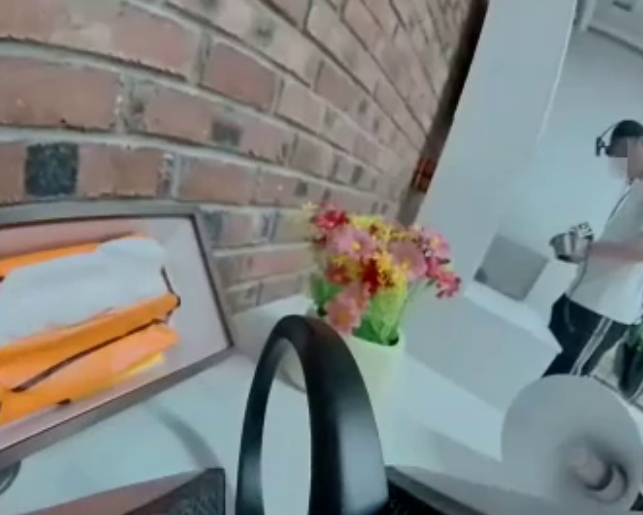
**Question:** What distance is there between the surface at (340, 68) and the surface at (135, 304)?
a: 30.4 in
b: 17.5 in
**Answer:** b

**Question:** Q: distance between the surface at (247, 267) and the surface at (156, 175)?
a: 3.7 in
b: 8.0 in
**Answer:** b

**Question:** If I'm looking through this camera, how far away is the surface at (432, 245)?
a: 12.5 in
b: 8.8 in
**Answer:** b

**Question:** how far past the surface at (154, 68) is the surface at (247, 267), depth-wise
a: 8.4 in
b: 3.4 in
c: 5.3 in
d: 2.2 in
**Answer:** a

**Question:** the surface at (418, 253) vs the surface at (340, 68), which is further away
a: the surface at (418, 253)
b: the surface at (340, 68)
**Answer:** b

